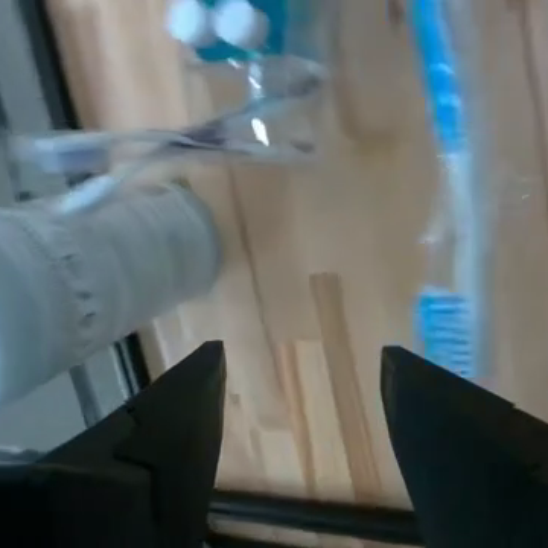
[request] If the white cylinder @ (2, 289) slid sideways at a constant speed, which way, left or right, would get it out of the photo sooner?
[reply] left
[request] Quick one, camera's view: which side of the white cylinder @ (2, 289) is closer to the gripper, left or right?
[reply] right
